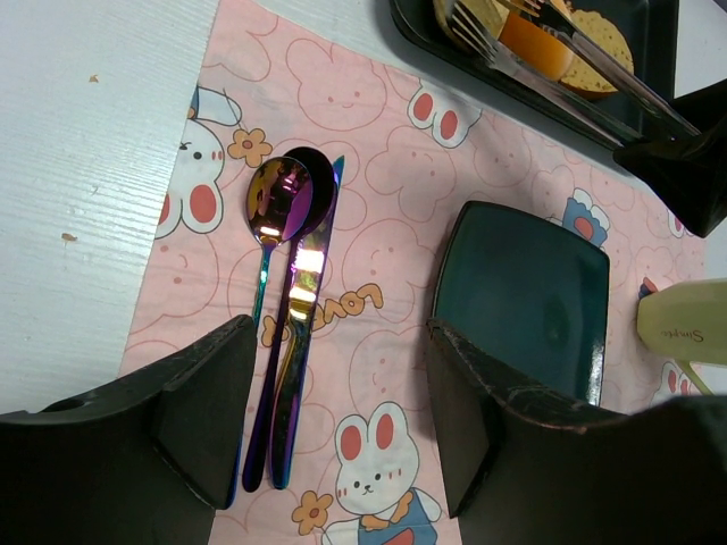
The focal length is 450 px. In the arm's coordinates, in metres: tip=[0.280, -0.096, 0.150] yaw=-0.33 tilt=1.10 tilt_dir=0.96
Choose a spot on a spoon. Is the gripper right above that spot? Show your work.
Spoon: pixel (276, 199)
Where the gripper would land: (237, 332)
Offset right in the image ≈ 0.011 m
Offset up in the image ≈ 0.076 m
Image right, in the arm's axes = (cos(yaw), sin(yaw)) = (cos(-0.33), sin(-0.33)) = (0.946, -0.324)
Image up, in the arm's axes = (-sin(yaw), cos(yaw)) = (0.324, 0.946)
Move = offset right * image right + offset up * image up = 0.011 * (0.946, -0.324) + 0.076 * (0.324, 0.946) = (0.035, 0.068) m
New position = tip + move = (0.280, -0.096) + (0.035, 0.068) = (0.315, -0.028) m
Length of the move = sqrt(0.035^2 + 0.068^2) = 0.076 m
Lined up (within 0.02 m)? 0.076 >= 0.02, so no
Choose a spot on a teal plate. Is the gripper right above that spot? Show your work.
Teal plate: pixel (523, 295)
Where the gripper would land: (237, 332)
Offset right in the image ≈ 0.218 m
Offset up in the image ≈ 0.031 m
Image right, in the arm's axes = (cos(yaw), sin(yaw)) = (cos(-0.33), sin(-0.33)) = (0.946, -0.324)
Image up, in the arm's axes = (-sin(yaw), cos(yaw)) = (0.324, 0.946)
Move = offset right * image right + offset up * image up = 0.218 * (0.946, -0.324) + 0.031 * (0.324, 0.946) = (0.216, -0.041) m
New position = tip + move = (0.280, -0.096) + (0.216, -0.041) = (0.496, -0.137) m
Length of the move = sqrt(0.216^2 + (-0.041)^2) = 0.220 m
Lined up (within 0.02 m)? 0.220 >= 0.02, so no
